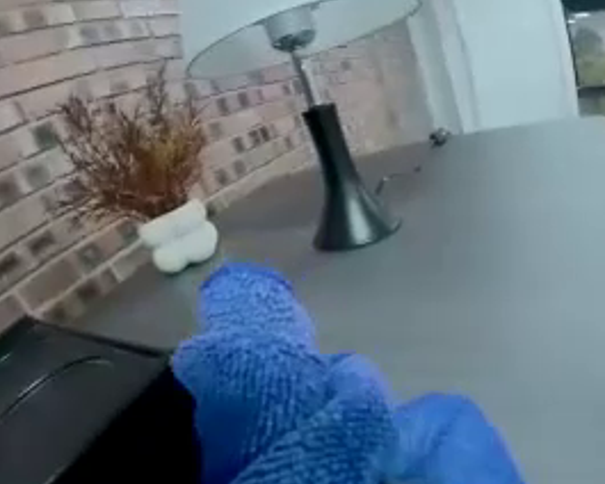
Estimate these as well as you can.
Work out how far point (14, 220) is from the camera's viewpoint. about 50.8 cm
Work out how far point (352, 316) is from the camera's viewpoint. about 23.2 cm
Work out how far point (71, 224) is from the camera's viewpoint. about 59.7 cm
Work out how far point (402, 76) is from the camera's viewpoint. about 260.2 cm
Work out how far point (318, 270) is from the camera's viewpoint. about 31.9 cm
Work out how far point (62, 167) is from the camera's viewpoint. about 59.4 cm
